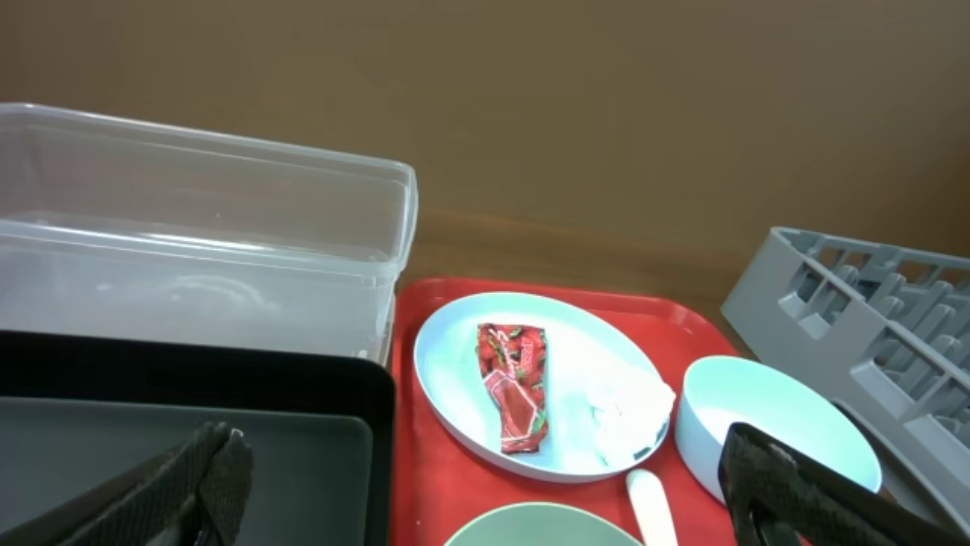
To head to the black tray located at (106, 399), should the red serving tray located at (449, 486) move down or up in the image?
Up
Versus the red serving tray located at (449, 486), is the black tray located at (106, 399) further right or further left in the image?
Left
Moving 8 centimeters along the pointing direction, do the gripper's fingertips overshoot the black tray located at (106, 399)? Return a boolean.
False
